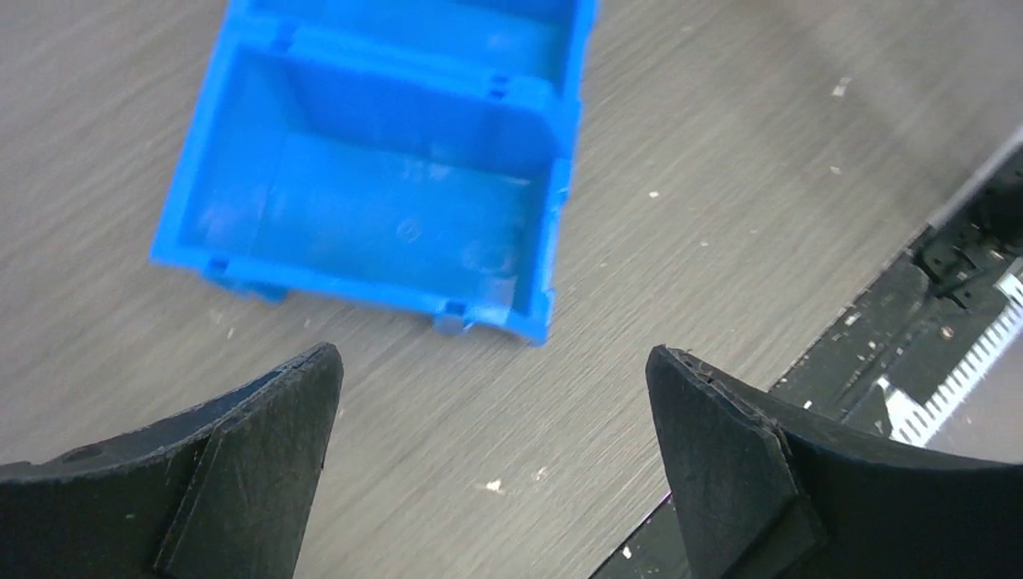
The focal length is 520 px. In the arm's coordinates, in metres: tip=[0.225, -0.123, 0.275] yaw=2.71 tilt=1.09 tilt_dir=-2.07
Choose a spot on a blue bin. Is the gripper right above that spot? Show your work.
Blue bin: pixel (362, 205)
Going straight down, the gripper lands at: (462, 386)
Gap right in the image ~ -0.084 m
Gap up in the image ~ 0.142 m
Image right, in the arm's axes = (cos(yaw), sin(yaw)) = (cos(2.71), sin(2.71)) = (-0.908, 0.418)
Image up, in the arm's axes = (-sin(yaw), cos(yaw)) = (-0.418, -0.908)
Move = gap right * image right + gap up * image up = -0.084 * (-0.908, 0.418) + 0.142 * (-0.418, -0.908) = (0.017, -0.164) m
New position = tip + move = (0.225, -0.123) + (0.017, -0.164) = (0.242, -0.287) m
Distance to move = sqrt(0.017**2 + (-0.164)**2) = 0.165 m
Lined up (within 0.02 m)? 0.165 >= 0.02, so no
